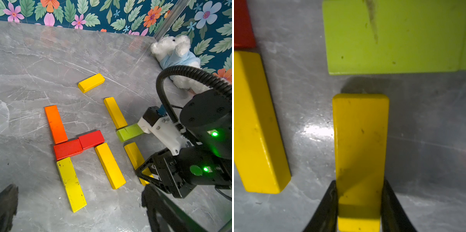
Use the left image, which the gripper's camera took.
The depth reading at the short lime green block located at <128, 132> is 14.3 inches.
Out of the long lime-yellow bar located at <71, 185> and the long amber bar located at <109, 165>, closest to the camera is the long lime-yellow bar.
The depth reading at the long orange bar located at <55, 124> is 10.6 inches.
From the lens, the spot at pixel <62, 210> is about 8.6 inches away.
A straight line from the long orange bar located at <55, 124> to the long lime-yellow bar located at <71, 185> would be 4.8 inches long.
